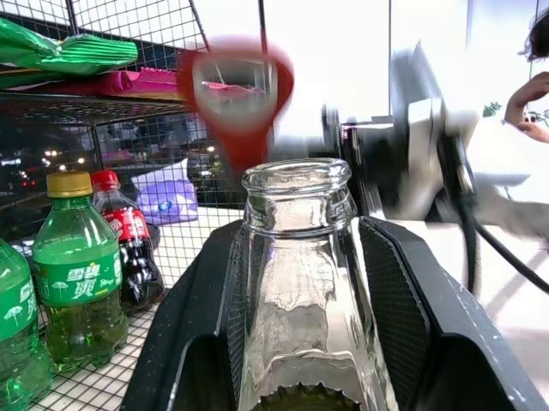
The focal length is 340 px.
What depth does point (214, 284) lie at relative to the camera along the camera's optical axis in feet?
0.230

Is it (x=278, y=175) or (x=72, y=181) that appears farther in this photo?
(x=72, y=181)

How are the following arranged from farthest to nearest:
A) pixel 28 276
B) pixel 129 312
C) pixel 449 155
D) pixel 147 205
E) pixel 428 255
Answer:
pixel 147 205, pixel 129 312, pixel 28 276, pixel 449 155, pixel 428 255

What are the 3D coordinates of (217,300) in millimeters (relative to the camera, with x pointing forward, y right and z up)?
(65, -11, -18)

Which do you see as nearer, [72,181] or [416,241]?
[416,241]

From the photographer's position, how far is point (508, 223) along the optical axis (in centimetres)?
21.2

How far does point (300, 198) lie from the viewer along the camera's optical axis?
0.084 metres

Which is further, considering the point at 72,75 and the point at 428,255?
the point at 72,75

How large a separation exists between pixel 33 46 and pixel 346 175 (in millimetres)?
152

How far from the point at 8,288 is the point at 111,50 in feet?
0.532

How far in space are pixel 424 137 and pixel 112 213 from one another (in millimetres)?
312

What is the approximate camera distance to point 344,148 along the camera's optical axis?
6.47 inches

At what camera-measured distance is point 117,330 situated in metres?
0.289

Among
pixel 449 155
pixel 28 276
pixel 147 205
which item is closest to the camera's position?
pixel 449 155

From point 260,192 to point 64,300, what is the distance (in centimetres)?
24.2

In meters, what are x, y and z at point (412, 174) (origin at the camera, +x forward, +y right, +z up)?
(0.161, 0.064, 0.016)

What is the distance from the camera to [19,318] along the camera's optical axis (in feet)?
0.709

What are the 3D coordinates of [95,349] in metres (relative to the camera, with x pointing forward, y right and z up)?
(0.277, -0.151, -0.119)

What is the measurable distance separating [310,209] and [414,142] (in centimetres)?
8.9

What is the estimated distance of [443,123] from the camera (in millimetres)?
141

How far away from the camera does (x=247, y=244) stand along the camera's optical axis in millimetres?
89

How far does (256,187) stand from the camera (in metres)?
0.087

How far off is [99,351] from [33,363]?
0.053 meters
